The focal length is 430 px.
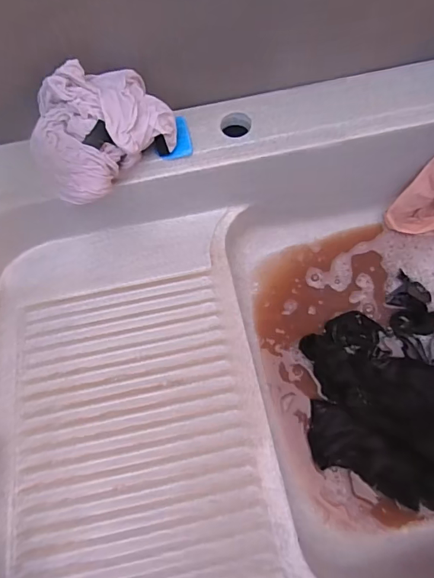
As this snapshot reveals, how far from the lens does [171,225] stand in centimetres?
55.2

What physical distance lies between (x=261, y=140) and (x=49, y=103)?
22.2 centimetres

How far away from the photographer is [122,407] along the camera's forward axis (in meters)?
0.447

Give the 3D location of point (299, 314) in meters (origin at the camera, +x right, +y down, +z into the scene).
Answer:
(0.114, 0.036, 0.598)

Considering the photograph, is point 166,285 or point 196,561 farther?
point 166,285

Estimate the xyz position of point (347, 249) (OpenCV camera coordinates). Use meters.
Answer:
(0.191, -0.058, 0.631)

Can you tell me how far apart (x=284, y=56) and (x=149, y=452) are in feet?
1.398

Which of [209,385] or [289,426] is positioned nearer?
[209,385]

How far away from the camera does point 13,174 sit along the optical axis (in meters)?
0.510

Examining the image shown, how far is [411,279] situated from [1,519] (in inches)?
22.37

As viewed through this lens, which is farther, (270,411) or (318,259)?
(318,259)

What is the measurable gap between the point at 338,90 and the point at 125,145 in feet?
0.843

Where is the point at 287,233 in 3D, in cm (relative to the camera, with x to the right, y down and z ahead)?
(10.4, -8.1, 63.3)

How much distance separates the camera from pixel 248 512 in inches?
15.49

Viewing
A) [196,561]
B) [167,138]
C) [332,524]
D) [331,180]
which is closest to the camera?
[196,561]

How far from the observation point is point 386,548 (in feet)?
1.602

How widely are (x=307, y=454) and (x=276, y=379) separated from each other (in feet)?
0.320

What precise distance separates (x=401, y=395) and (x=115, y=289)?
0.367m

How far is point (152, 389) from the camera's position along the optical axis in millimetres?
454

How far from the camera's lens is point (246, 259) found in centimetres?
61.6

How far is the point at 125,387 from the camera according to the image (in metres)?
0.458

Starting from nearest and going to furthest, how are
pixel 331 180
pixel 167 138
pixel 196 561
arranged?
pixel 196 561 → pixel 167 138 → pixel 331 180

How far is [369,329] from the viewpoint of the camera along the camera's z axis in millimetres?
583
